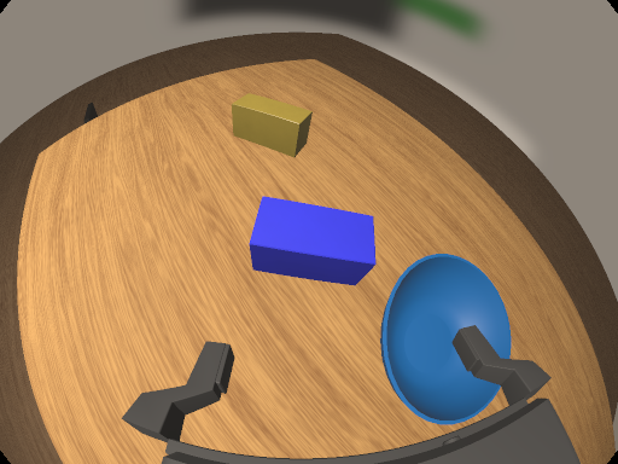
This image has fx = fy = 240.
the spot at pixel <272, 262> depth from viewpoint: 0.181 meters
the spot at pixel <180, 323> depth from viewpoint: 0.163 meters
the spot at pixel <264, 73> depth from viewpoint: 0.430 meters
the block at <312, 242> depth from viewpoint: 0.167 meters
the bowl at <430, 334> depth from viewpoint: 0.185 meters
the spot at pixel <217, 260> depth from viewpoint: 0.198 meters
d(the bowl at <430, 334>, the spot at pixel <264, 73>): 0.550 meters
